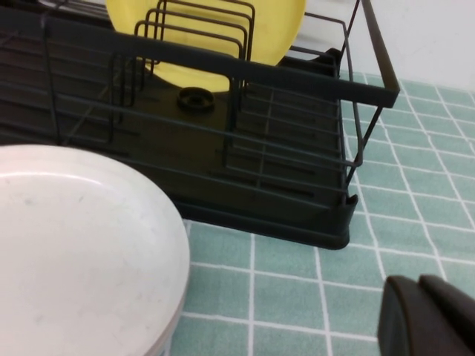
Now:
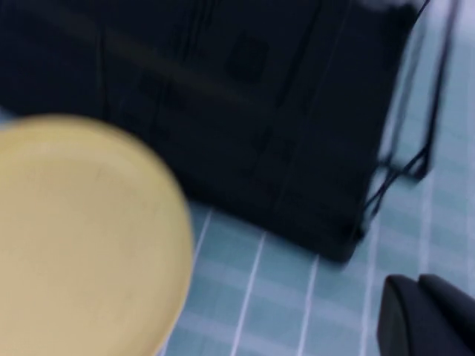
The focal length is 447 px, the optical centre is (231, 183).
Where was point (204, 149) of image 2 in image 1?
[168, 163]
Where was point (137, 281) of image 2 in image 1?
[113, 285]
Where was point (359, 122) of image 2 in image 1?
[316, 126]
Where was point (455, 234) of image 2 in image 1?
[444, 207]
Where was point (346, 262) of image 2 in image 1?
[345, 244]
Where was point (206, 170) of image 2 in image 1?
[174, 179]
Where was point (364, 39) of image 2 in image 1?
[300, 70]
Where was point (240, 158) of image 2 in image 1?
[208, 166]
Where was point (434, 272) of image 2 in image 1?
[438, 242]
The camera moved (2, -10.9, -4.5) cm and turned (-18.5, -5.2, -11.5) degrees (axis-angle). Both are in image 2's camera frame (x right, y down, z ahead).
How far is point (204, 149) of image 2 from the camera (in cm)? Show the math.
Same point in image 1: (168, 163)
Lens distortion: small
With the camera's turn undone = (168, 163) rotated by (18.5, 5.2, 11.5) degrees = (227, 3)
Disparity in y = 3 - 149 = -146 px
Pixels from centre = 3 - 183 = -180 px
Depth = (focal length × move down - pixels from centre × move ahead) / disparity = (447 × (-10.9) - (-180) × (-4.5)) / (-146) = (-4872.3 - 810) / (-146) = -5682.3 / (-146) = 38.9 cm
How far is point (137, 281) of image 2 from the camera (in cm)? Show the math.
Same point in image 1: (113, 285)
Lens distortion: small
With the camera's turn undone = (113, 285) rotated by (18.5, 5.2, 11.5) degrees = (154, 118)
Disparity in y = 118 - 281 = -163 px
Pixels from centre = 118 - 183 = -65 px
Depth = (focal length × move down - pixels from centre × move ahead) / disparity = (447 × (-10.9) - (-65) × (-4.5)) / (-163) = (-4872.3 - 292.5) / (-163) = -5164.8 / (-163) = 31.7 cm
